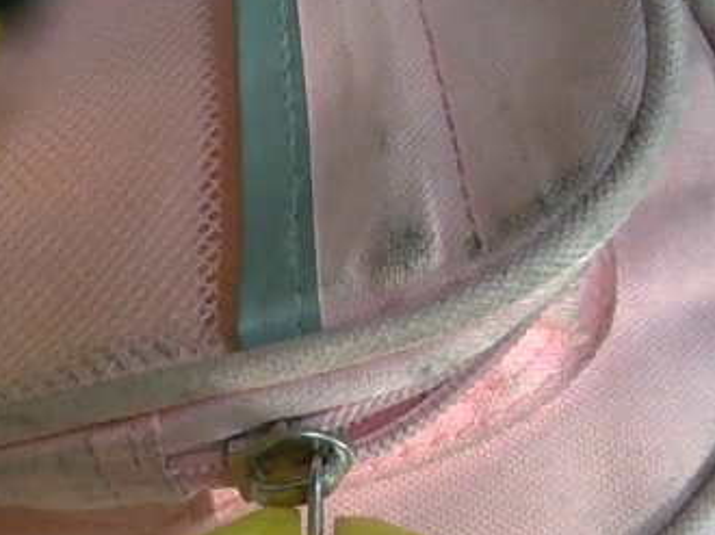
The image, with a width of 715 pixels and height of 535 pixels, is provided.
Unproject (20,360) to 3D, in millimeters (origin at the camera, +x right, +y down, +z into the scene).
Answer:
(-38, 11, 94)

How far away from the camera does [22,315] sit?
97mm

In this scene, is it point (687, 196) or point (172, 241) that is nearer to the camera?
point (172, 241)

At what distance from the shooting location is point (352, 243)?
101mm

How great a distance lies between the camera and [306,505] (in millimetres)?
101

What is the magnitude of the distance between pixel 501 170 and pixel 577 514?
0.157 ft

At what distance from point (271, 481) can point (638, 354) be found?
57mm

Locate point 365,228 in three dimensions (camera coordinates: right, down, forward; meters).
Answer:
(0.001, -0.005, 0.102)

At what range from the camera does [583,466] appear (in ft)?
0.391

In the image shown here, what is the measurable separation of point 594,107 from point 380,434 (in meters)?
0.049

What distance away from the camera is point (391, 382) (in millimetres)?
101

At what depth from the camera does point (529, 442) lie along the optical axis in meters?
0.120

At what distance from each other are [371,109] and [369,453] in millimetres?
44

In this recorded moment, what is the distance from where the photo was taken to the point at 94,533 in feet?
0.376

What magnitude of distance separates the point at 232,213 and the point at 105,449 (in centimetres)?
3.1

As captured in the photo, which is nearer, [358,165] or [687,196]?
[358,165]

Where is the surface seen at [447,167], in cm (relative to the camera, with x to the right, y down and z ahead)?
(1.1, -1.2, 10.7)

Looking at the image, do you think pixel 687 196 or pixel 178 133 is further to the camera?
pixel 687 196

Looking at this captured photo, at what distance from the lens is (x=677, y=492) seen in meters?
0.120

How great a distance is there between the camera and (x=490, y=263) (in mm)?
99

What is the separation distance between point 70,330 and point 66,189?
0.063 feet
